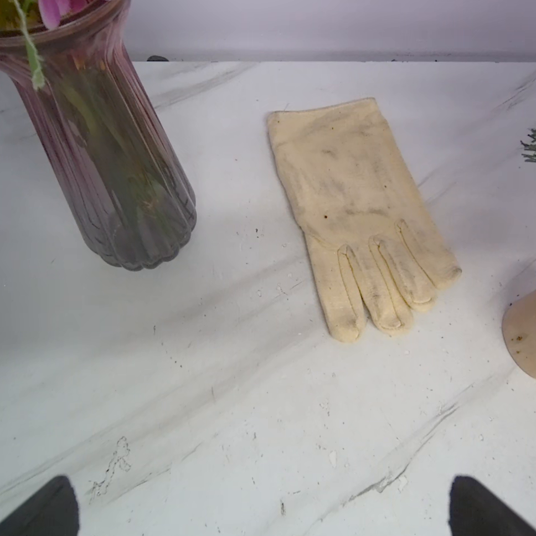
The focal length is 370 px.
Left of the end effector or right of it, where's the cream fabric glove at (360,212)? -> Right
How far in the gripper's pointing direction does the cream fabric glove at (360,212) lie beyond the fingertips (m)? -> Around 0.300 m
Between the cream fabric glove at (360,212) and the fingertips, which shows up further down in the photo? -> The fingertips
